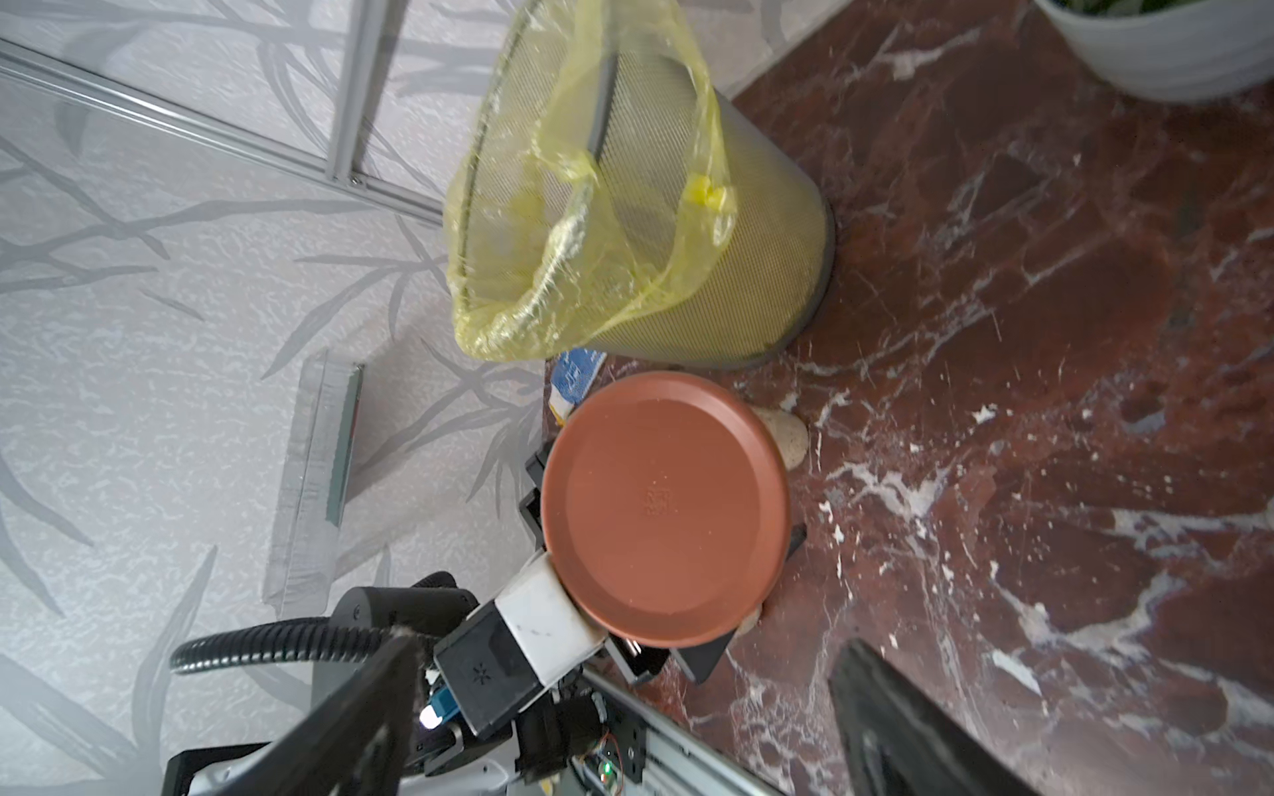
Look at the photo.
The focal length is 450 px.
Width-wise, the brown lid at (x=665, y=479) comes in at 78 millimetres.
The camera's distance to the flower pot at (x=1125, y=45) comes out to 216 millimetres.
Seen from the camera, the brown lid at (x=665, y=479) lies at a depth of 142 millimetres.
